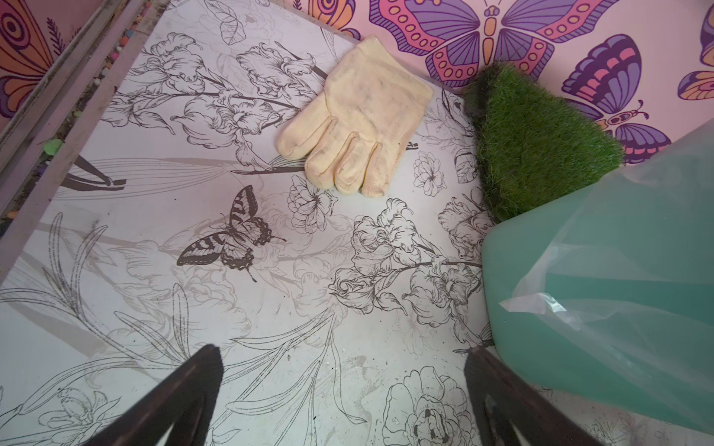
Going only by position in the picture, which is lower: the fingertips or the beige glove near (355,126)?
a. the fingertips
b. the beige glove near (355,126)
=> a
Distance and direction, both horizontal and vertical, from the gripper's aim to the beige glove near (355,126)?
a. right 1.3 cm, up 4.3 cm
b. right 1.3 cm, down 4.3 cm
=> a
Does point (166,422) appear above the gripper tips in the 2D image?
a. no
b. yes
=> a
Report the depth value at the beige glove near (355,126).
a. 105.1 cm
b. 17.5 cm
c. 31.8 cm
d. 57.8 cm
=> c
